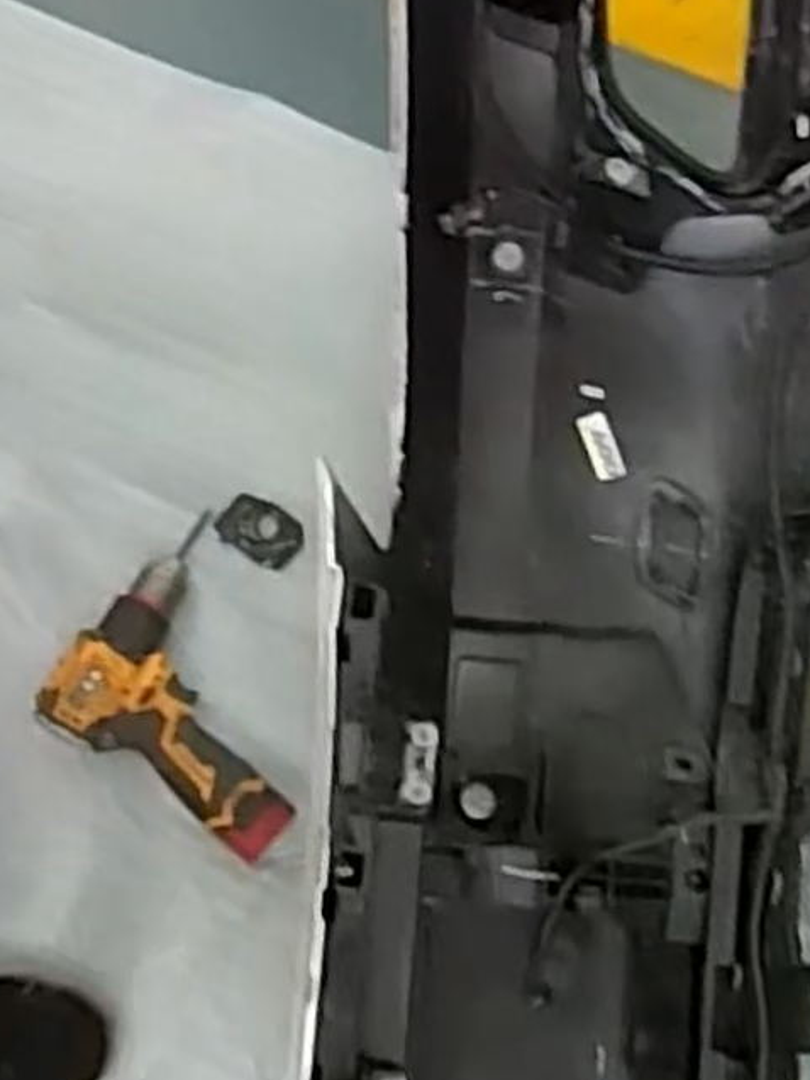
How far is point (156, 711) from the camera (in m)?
0.96
